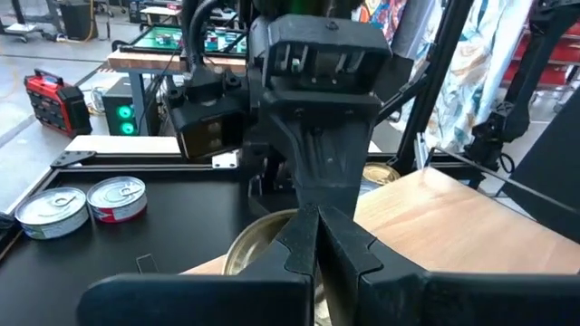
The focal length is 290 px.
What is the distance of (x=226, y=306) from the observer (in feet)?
0.114

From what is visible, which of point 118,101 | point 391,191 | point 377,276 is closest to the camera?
point 377,276

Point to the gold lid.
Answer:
(258,249)

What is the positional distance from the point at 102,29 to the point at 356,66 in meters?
5.732

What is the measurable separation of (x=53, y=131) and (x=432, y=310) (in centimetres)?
296.5

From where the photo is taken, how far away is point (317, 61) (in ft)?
0.449

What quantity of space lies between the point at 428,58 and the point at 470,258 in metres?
0.430

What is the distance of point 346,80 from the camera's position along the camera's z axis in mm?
143

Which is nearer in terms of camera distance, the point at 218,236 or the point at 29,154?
the point at 218,236

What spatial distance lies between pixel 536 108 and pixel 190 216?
4.491m

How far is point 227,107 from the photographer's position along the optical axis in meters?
0.179

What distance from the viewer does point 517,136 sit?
0.697 meters

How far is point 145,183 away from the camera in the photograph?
0.565 metres

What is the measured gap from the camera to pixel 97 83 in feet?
10.201

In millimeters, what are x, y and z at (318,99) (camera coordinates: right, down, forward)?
(12, -31, 135)

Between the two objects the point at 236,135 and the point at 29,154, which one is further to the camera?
the point at 29,154

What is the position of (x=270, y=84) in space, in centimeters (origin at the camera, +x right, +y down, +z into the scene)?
(-1.0, -3.9, 14.3)

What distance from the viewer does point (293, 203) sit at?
0.731ft
